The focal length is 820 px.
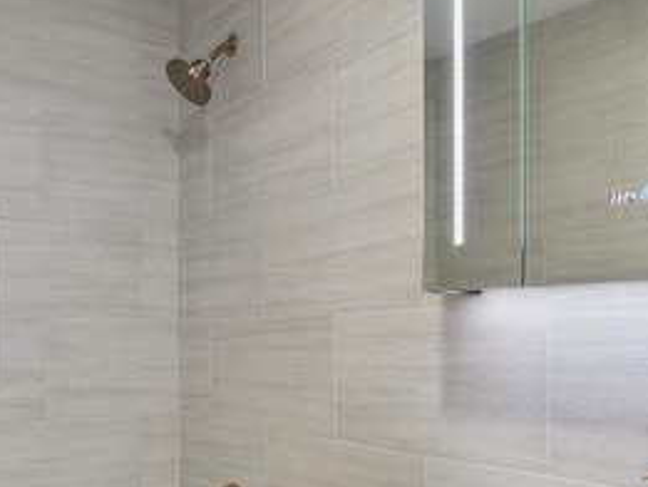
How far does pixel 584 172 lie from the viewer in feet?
4.64

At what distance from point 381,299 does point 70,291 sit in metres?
1.11

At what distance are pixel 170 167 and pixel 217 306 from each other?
540mm

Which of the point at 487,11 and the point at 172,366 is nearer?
the point at 487,11

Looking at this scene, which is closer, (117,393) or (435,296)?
(435,296)

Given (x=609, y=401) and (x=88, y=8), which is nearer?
(x=609, y=401)

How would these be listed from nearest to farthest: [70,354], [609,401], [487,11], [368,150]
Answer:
[609,401] < [487,11] < [368,150] < [70,354]

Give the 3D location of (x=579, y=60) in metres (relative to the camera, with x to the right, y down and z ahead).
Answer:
(0.43, -0.30, 1.45)

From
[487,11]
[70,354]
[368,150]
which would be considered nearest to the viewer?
[487,11]

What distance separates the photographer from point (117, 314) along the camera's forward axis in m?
2.57

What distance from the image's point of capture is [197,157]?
267 centimetres

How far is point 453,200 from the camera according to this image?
5.36 ft

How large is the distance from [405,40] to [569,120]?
1.74 ft

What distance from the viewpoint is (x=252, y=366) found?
230 centimetres

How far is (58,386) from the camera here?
7.99ft

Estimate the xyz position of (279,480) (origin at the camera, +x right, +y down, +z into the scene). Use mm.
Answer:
(-122, 646, 2154)

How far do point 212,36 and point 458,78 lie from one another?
1201mm

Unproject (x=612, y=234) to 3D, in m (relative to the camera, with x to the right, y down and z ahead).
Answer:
(0.47, -0.01, 1.35)

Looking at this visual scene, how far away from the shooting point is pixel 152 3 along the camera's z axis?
2767 millimetres

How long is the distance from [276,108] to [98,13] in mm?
761

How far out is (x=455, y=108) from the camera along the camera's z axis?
1.65m

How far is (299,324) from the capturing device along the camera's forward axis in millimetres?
2118

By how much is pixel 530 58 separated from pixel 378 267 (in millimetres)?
574
